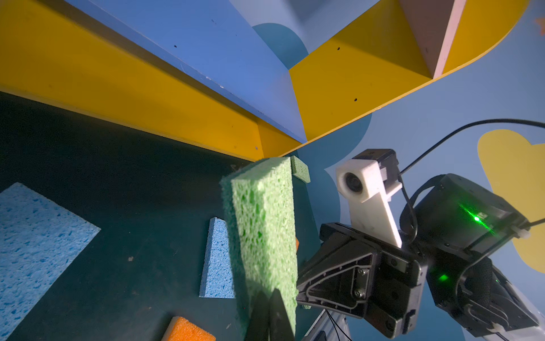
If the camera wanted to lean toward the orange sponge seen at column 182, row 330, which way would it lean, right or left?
Left
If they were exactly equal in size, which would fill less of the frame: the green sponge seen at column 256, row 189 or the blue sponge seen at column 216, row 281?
The blue sponge
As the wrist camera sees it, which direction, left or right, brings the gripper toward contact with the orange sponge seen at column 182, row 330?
Left
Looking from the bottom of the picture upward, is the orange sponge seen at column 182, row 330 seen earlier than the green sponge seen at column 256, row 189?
Yes
